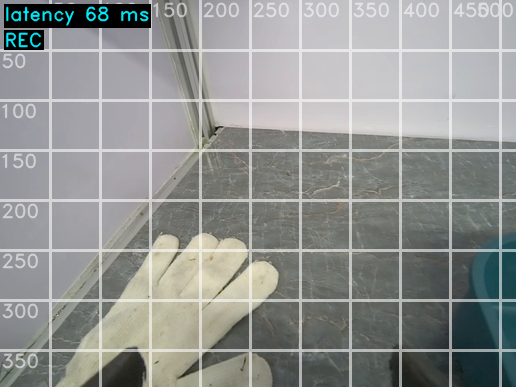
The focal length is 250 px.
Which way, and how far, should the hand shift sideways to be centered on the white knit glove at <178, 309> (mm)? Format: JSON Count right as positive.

{"right_mm": -69}

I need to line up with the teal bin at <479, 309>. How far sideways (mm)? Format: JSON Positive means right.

{"right_mm": 113}

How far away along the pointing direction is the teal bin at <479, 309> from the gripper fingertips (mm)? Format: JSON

{"answer_mm": 33}

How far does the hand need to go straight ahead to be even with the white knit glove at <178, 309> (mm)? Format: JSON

{"answer_mm": 98}

